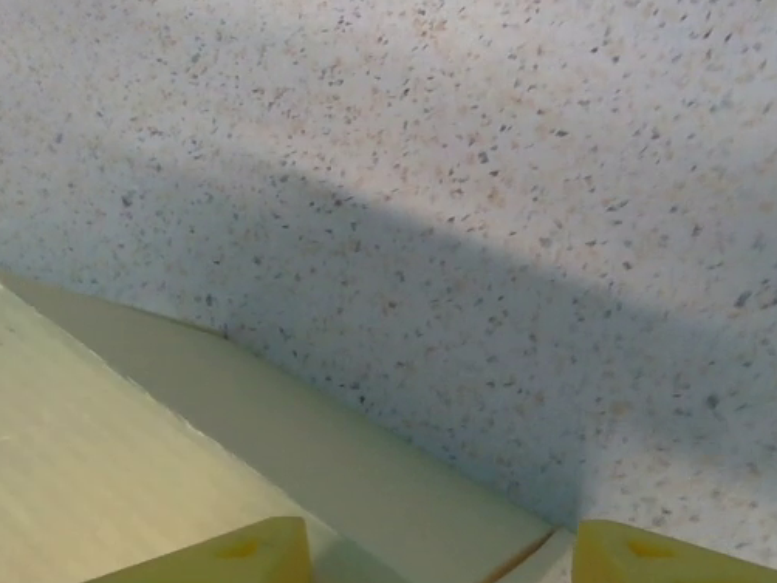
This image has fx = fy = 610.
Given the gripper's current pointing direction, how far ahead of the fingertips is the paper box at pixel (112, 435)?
2.7 cm

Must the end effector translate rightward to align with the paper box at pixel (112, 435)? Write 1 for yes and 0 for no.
0

